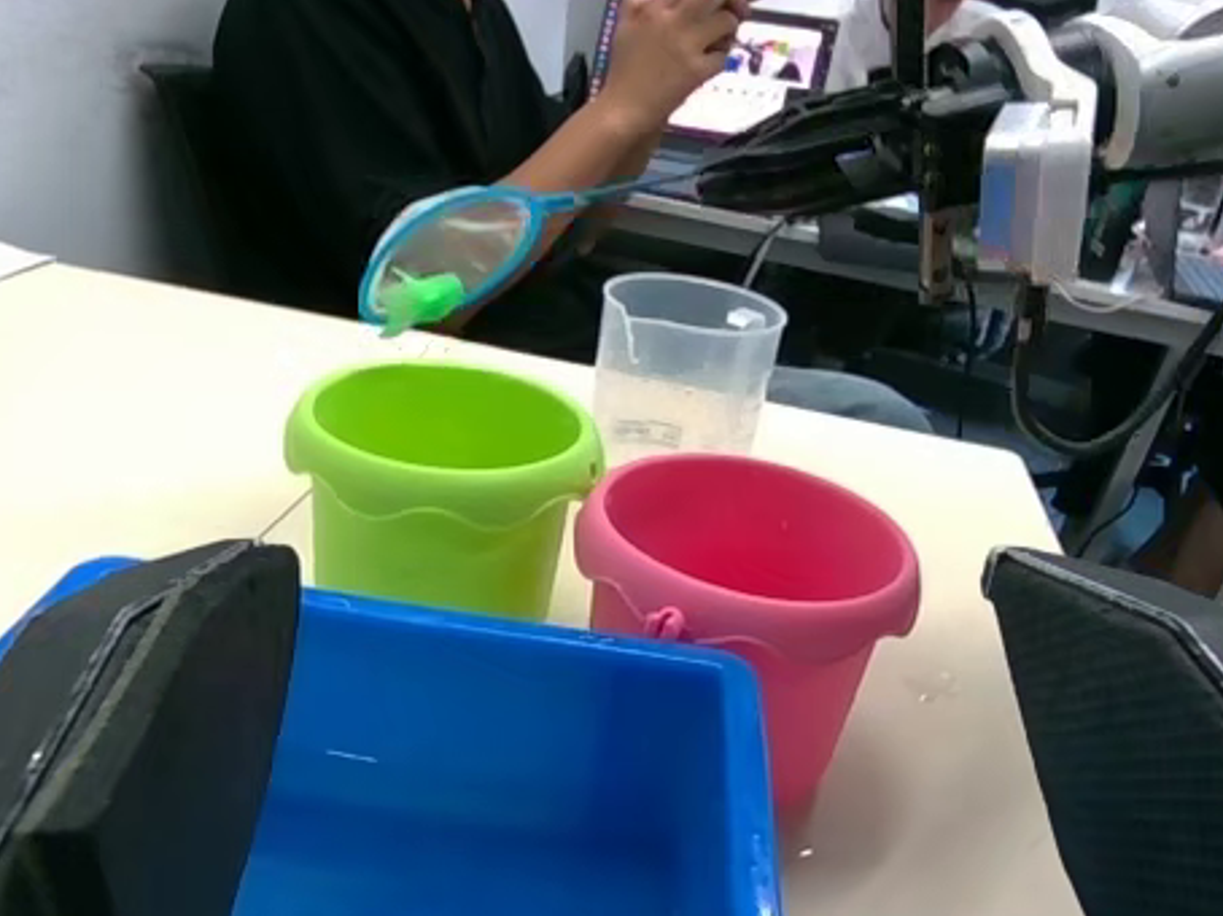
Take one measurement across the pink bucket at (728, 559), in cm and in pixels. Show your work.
True span ≈ 10.7 cm
Edge pixels: (632, 464), (857, 686)
Span in the image = √((857 − 632)² + (686 − 464)²) = 316 px
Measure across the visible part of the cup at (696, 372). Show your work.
True span ≈ 8.1 cm
Edge pixels: (596, 361), (767, 381)
Span in the image = √((767 − 596)² + (381 − 361)²) = 172 px
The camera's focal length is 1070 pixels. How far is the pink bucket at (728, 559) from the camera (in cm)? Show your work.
Depth = focal length × true span / span in the image = 1070 × 10.7 / 316 = 36.2 cm
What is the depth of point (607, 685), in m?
0.290
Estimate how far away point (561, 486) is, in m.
0.358
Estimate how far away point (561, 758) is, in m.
0.299
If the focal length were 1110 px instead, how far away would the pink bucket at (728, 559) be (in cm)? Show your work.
Depth = focal length × true span / span in the image = 1110 × 10.7 / 316 = 37.6 cm
